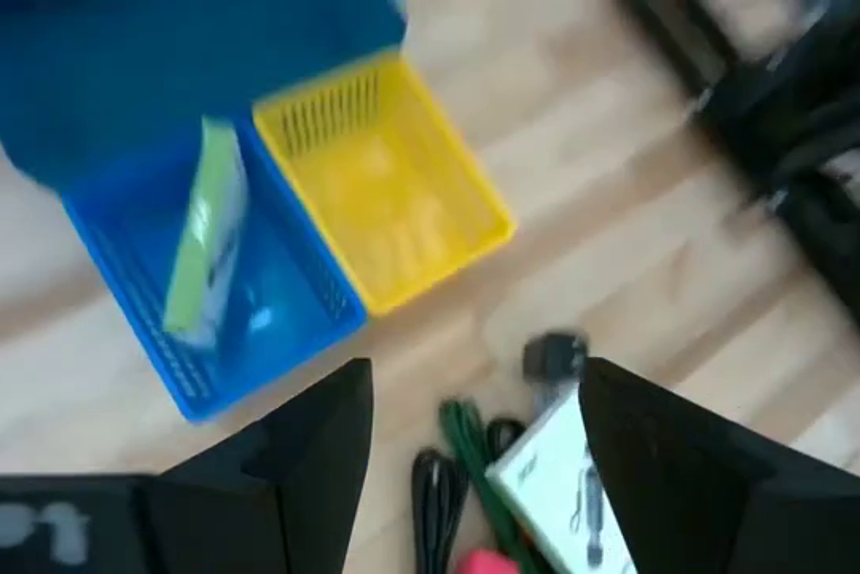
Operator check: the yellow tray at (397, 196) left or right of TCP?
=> Left.
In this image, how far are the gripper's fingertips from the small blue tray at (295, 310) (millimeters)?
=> Approximately 270 mm.
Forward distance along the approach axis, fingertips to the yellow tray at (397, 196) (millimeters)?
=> Approximately 300 mm.
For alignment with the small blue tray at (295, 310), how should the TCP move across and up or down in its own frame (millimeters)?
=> Left: 108 mm, down: 78 mm.
